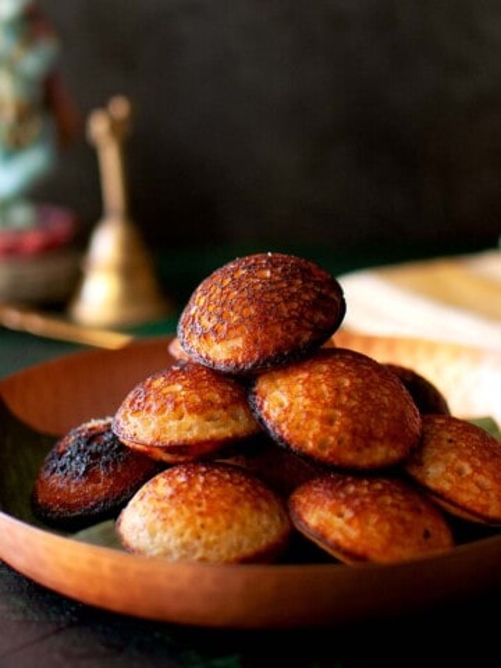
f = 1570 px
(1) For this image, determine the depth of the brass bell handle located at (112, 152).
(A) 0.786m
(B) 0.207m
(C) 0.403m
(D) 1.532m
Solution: A
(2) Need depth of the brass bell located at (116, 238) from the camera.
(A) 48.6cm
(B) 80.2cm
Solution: B
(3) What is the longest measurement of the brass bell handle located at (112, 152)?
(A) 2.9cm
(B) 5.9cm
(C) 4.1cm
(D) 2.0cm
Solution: B
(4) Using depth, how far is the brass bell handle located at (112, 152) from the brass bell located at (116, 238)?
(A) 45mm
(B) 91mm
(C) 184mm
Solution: A
